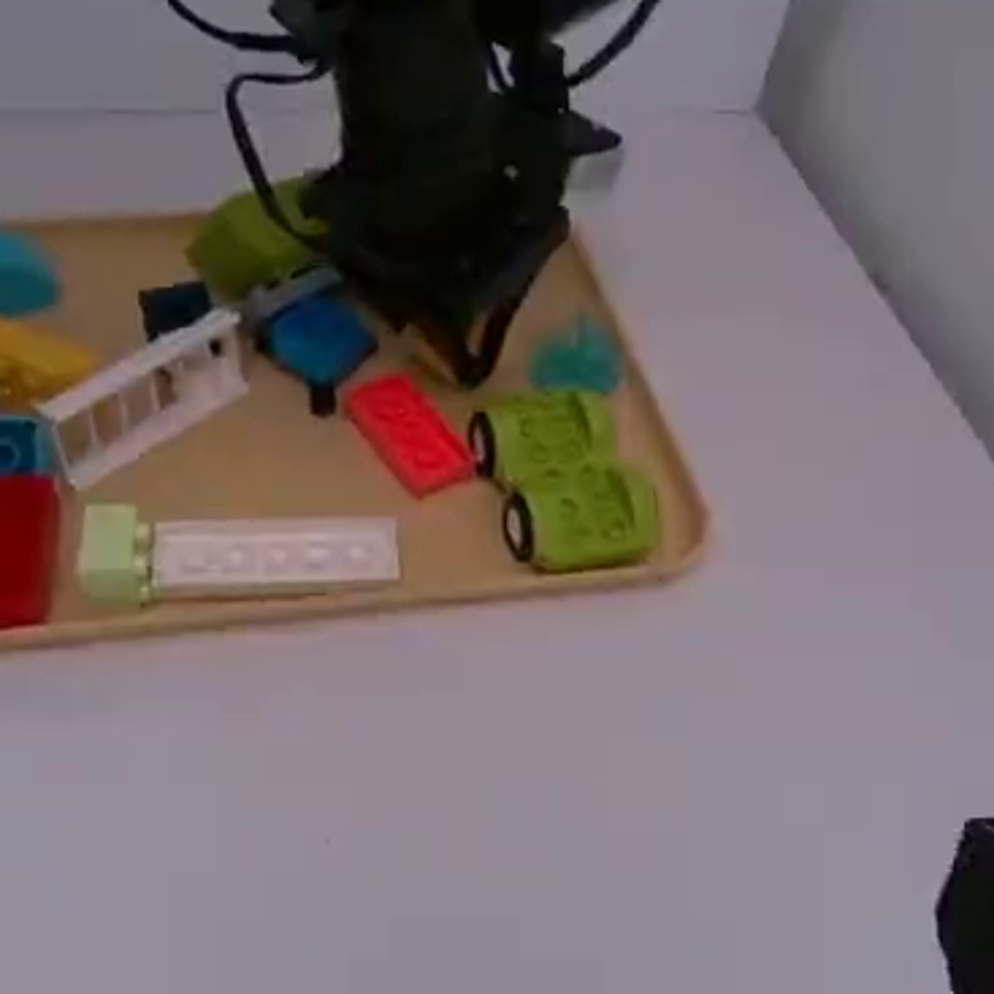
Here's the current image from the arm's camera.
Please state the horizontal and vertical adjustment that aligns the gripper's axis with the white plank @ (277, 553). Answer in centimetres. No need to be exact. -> 7 centimetres left; 13 centimetres down
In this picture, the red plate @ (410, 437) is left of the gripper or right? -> Left
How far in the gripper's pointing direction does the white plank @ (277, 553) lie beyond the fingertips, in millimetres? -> Approx. 299 millimetres
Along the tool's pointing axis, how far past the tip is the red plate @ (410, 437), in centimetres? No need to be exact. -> Approx. 37 centimetres
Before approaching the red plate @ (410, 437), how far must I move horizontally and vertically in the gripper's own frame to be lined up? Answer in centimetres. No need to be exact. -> 1 centimetre left; 11 centimetres down
